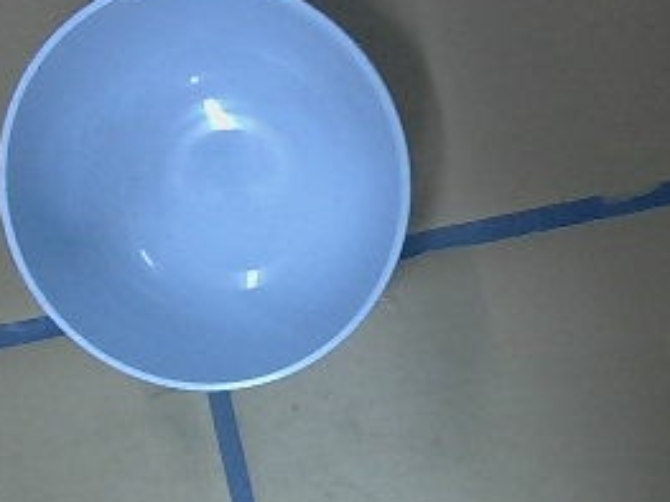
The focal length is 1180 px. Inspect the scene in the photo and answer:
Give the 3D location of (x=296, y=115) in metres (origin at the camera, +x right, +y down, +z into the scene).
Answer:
(-0.015, -0.054, 0.489)

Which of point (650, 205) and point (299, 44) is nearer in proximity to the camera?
point (299, 44)

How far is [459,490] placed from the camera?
502 mm

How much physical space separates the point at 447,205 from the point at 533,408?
0.308 feet

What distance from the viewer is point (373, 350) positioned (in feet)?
1.65

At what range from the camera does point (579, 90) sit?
49.1cm

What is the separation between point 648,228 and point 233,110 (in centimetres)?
17.8

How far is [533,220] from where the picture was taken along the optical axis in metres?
0.49

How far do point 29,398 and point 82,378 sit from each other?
2.6 cm

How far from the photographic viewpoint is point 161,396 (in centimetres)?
51.0

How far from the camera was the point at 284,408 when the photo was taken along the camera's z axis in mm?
506

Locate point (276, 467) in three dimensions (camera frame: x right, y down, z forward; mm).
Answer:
(-26, 94, 508)

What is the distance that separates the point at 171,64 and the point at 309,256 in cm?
9.3

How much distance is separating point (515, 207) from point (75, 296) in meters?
0.18

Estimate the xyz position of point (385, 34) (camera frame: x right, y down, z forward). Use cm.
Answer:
(2.1, -8.8, 49.6)

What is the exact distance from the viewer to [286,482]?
1.665 ft

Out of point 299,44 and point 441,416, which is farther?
point 441,416

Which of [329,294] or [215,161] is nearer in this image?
[329,294]

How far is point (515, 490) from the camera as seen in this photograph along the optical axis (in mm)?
500

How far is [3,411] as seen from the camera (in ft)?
1.69

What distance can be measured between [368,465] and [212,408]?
0.07 metres
